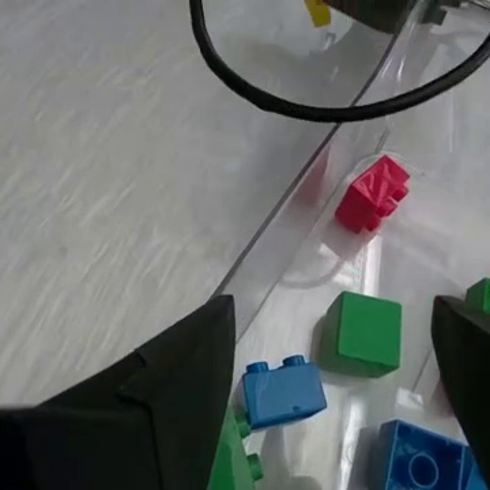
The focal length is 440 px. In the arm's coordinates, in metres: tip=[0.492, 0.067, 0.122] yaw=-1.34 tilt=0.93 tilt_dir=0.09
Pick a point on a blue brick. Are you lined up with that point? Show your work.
Blue brick: at (285, 399)
Going straight down, the gripper lands at: (276, 398)
Error right in the picture ≈ 0.003 m
Error up in the picture ≈ 0.000 m
Picture right, in the arm's axes = (cos(yaw), sin(yaw)) = (cos(-1.34), sin(-1.34)) = (0.229, -0.973)
Picture up, in the arm's axes = (-sin(yaw), cos(yaw)) = (0.973, 0.229)
Move = error right · picture right + error up · picture up = 0.003 · (0.229, -0.973) + 0.000 · (0.973, 0.229) = (0.001, -0.003) m
Target = tip + move = (0.492, 0.067) + (0.001, -0.003) = (0.493, 0.064) m
Length of the move = √(0.001² + (-0.003)²) = 0.003 m
Lined up (within 0.02 m)? 0.003 < 0.02, so yes
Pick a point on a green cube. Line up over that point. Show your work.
Green cube: at (361, 335)
Going straight down, the gripper lands at: (276, 398)
Error right in the picture ≈ 0.040 m
Error up in the picture ≈ 0.032 m
Picture right, in the arm's axes = (cos(yaw), sin(yaw)) = (cos(-1.34), sin(-1.34)) = (0.229, -0.973)
Picture up, in the arm's axes = (-sin(yaw), cos(yaw)) = (0.973, 0.229)
Move = error right · picture right + error up · picture up = 0.040 · (0.229, -0.973) + 0.032 · (0.973, 0.229) = (0.040, -0.032) m
Target = tip + move = (0.492, 0.067) + (0.040, -0.032) = (0.532, 0.035) m
Length of the move = √(0.040² + (-0.032)²) = 0.051 m
Lined up already (within 0.02 m)? 0.051 ≥ 0.02, so no
